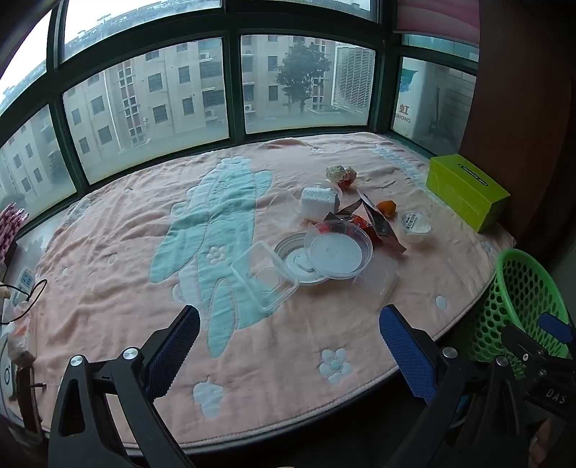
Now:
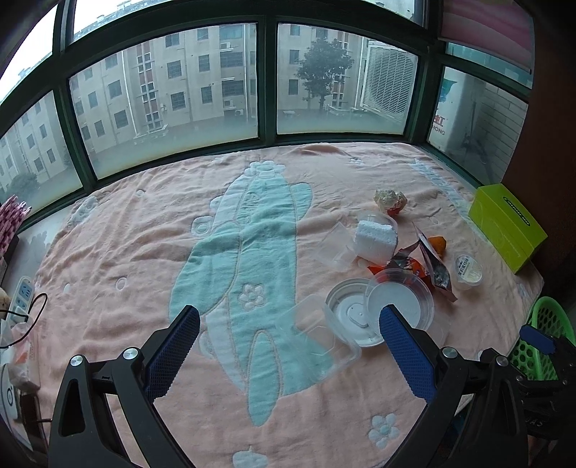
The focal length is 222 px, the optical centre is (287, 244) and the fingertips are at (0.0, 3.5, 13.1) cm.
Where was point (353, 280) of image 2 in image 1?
[299, 234]
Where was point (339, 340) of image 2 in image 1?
[284, 279]
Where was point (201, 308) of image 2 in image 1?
[175, 267]
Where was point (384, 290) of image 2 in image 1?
[327, 240]
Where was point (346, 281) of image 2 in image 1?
[293, 235]
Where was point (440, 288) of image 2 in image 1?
[383, 236]
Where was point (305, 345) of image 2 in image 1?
[256, 285]
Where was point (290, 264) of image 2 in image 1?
[248, 228]
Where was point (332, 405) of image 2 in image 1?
[280, 336]
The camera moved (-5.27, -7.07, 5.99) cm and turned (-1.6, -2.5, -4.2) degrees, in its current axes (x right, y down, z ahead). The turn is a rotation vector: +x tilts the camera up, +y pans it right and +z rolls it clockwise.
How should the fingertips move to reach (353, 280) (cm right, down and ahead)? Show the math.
Same point in image 1: (299, 234)
Lens distortion: small
Corrected for the turn = (299, 234) rotated by (1.6, 2.5, 4.2) degrees = (310, 229)
Parallax in y = 229 - 280 = -51 px
Pixels from centre = 229 - 244 = -15 px
Depth = (focal length × move down - pixels from centre × move ahead) / parallax = (222 × (-7.07) - (-15) × 5.99) / (-51) = (-1569.54 - (-89.85)) / (-51) = -1479.69 / (-51) = 29.0 cm
Right of the camera ≈ 9.0 cm
Down from the camera ≈ 4.8 cm
From the fingertips = (right, down, depth) - fingertips = (9.0, 4.8, 29.0) - (0.0, 3.5, 13.1) = (9.0, 1.3, 15.9) cm
Would the fingertips close on that exact spot? no
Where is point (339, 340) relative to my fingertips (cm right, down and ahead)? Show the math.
Same point in image 1: (284, 279)
Lens distortion: too large to triangulate
Estimated depth ≈ 24.3 cm
Right of the camera ≈ 6.3 cm
Down from the camera ≈ 11.5 cm
From the fingertips = (right, down, depth) - fingertips = (6.3, 11.5, 24.3) - (0.0, 3.5, 13.1) = (6.3, 8.0, 11.2) cm
Would the fingertips close on that exact spot? no
